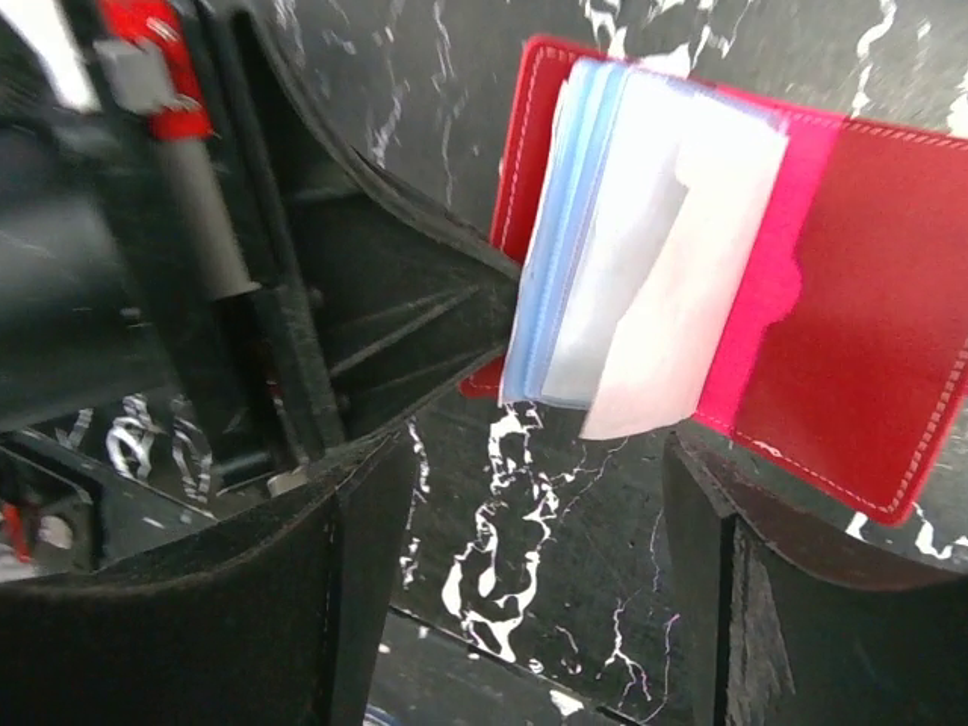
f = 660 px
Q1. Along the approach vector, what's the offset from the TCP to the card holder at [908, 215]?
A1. Close to 0.056 m.

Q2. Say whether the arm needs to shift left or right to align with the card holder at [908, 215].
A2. Right, as far as I can tell.

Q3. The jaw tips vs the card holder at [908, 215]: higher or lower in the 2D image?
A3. In the 2D image, the jaw tips appear lower than the card holder at [908, 215].

